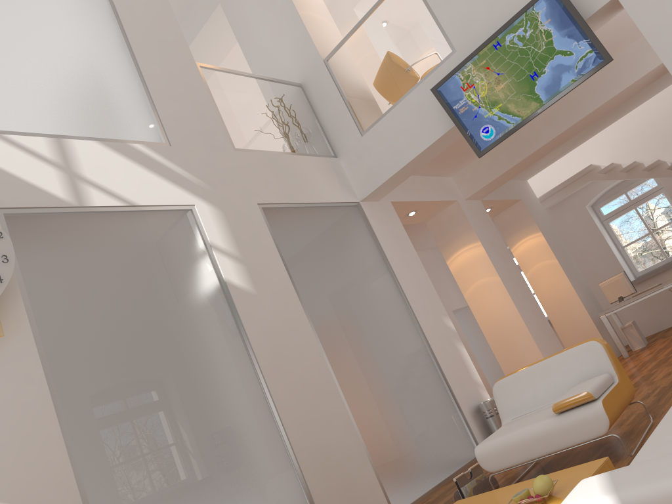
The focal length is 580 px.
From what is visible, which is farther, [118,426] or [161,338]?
[161,338]

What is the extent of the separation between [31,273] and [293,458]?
7.33ft

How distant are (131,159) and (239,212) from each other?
3.38 feet

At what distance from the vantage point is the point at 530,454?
363cm

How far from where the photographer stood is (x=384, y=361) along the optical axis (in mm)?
5581

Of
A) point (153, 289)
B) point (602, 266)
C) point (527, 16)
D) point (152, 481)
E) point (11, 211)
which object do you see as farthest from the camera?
point (602, 266)

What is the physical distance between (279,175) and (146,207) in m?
1.66

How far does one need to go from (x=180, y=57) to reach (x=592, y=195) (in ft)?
27.5

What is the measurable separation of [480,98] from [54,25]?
12.4 ft

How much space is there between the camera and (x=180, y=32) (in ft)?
19.7

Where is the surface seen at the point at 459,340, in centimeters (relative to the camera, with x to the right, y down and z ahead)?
(140, 100, 658)

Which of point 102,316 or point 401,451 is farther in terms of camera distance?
point 401,451

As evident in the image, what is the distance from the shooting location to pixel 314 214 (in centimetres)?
600

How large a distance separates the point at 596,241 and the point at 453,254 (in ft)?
13.8

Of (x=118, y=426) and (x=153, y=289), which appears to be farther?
(x=153, y=289)

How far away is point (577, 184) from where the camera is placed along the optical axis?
34.8 feet

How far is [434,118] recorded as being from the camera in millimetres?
5932

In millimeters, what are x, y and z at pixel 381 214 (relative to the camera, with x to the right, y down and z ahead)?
(534, -442, 6817)

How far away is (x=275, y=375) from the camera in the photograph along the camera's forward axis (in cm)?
460

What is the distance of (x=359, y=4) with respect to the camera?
30.4 ft

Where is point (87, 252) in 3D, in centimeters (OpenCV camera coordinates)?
(-174, 0, 408)

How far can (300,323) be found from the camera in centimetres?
507

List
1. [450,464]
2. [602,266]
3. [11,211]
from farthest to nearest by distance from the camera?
[602,266] → [450,464] → [11,211]
